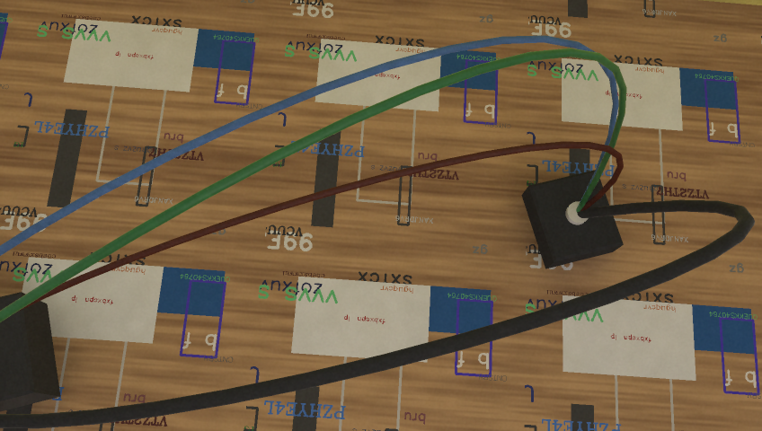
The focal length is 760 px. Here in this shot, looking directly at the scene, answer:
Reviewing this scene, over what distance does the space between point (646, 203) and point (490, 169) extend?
5.08 inches

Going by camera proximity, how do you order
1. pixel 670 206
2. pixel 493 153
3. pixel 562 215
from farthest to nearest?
pixel 562 215 > pixel 670 206 > pixel 493 153

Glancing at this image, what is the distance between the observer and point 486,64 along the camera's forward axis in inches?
11.72

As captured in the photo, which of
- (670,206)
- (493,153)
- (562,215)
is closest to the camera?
(493,153)

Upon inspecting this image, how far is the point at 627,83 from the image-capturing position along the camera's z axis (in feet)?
1.993

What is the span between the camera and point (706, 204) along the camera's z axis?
17.33 inches

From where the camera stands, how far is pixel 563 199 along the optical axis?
549 millimetres

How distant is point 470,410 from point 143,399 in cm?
22.5

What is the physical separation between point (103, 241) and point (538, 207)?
0.313 metres

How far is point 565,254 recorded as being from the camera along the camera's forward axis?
538mm

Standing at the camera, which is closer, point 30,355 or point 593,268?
point 30,355

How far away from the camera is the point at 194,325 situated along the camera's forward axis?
0.537m

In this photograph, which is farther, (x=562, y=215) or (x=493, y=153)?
(x=562, y=215)

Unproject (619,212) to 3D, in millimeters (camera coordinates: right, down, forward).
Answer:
(159, -2, 510)

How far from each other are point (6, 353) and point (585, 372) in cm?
38.5

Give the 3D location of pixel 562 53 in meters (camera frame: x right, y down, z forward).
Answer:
(0.077, -0.069, 0.324)

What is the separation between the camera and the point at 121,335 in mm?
533

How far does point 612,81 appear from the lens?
1.460 feet

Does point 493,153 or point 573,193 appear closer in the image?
point 493,153

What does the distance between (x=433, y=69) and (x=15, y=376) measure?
367mm

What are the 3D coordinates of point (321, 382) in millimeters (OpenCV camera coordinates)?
(-27, 75, 341)

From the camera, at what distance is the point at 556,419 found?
53.1cm

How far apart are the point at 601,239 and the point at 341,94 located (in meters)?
0.223
